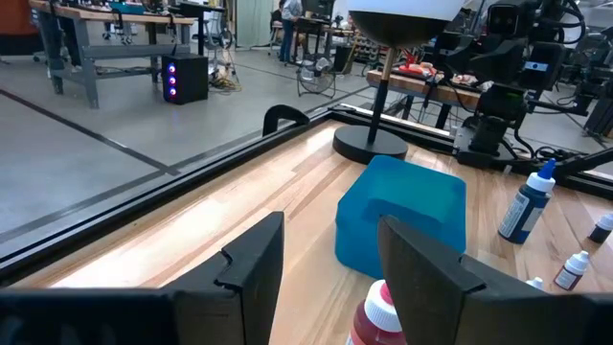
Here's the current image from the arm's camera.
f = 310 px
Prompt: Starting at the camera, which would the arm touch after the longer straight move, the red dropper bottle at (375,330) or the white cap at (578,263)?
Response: The white cap

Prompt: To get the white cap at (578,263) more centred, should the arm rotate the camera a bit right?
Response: Yes

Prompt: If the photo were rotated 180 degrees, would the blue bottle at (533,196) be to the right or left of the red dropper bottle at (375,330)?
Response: Left

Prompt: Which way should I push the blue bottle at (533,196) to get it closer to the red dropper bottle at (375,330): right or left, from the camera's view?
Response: Left

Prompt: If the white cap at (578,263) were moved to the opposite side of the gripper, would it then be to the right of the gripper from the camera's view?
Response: No

